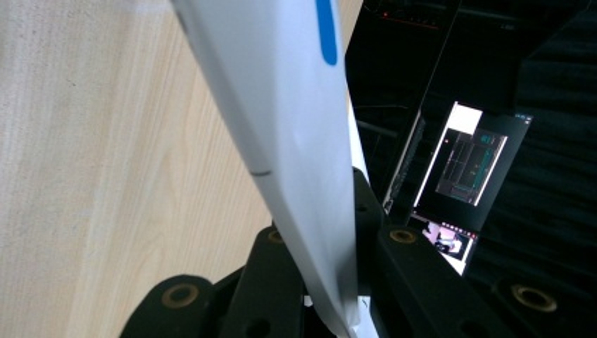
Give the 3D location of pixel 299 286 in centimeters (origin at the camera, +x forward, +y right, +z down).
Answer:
(6.0, 0.0, 2.3)

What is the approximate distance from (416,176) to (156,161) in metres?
1.988

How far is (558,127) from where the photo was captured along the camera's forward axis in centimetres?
204.8

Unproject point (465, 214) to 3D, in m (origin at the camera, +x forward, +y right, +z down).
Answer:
(2.066, 1.143, 0.304)

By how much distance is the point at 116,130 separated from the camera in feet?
0.629

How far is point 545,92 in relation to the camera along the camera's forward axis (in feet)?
6.645

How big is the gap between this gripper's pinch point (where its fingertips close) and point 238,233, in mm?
300

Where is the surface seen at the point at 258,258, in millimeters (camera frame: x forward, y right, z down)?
(68, -9, 20)

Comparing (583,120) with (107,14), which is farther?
(583,120)

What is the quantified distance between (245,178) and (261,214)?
3.62 inches

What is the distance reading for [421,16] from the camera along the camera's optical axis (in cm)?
196.8

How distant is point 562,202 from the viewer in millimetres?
2138

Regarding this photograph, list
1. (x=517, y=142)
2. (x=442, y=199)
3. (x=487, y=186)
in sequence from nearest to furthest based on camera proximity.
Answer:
(x=517, y=142) < (x=487, y=186) < (x=442, y=199)

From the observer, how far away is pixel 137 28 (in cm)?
18.1

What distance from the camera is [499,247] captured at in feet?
7.720

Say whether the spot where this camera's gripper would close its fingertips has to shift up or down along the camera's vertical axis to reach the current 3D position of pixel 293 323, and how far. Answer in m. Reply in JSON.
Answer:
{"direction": "down", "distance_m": 0.018}

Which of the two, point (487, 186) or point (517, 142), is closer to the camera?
point (517, 142)

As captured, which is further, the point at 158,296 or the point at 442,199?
the point at 442,199

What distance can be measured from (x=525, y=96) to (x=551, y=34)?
706 mm

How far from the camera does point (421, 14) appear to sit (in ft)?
6.449

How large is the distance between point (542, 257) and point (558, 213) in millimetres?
352

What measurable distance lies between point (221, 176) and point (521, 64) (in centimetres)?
194.3

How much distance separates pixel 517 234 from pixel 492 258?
264 millimetres

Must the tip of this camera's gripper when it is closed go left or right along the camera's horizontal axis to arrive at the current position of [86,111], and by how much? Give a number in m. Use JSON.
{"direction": "left", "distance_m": 0.129}

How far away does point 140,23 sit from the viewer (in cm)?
18.2

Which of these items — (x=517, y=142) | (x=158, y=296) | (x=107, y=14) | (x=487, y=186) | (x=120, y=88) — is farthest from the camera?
(x=487, y=186)

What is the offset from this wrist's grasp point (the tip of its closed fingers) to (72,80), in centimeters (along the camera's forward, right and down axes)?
(4.8, -12.8, -5.5)
